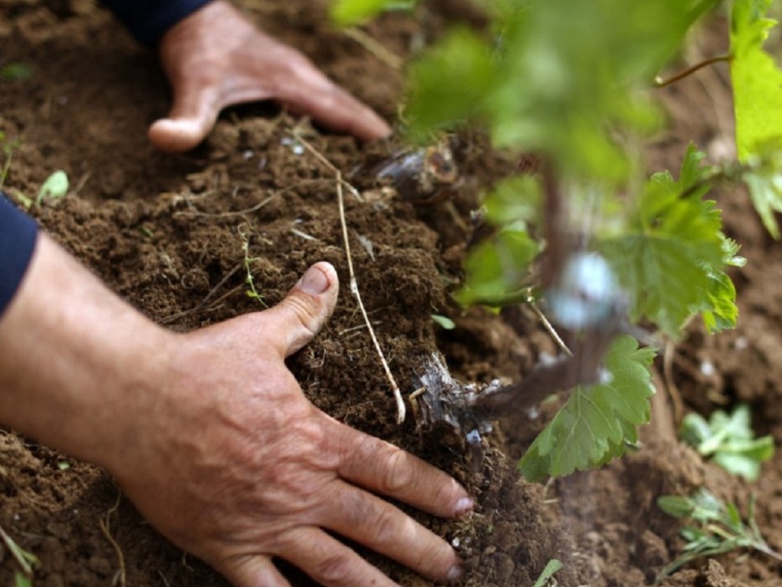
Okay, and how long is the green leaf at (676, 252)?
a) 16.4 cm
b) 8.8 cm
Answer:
b) 8.8 cm
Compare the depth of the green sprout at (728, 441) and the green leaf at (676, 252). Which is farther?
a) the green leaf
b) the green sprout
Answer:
b) the green sprout
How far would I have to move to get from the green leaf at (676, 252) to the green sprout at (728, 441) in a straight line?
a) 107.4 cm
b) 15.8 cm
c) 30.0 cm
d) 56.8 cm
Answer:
c) 30.0 cm
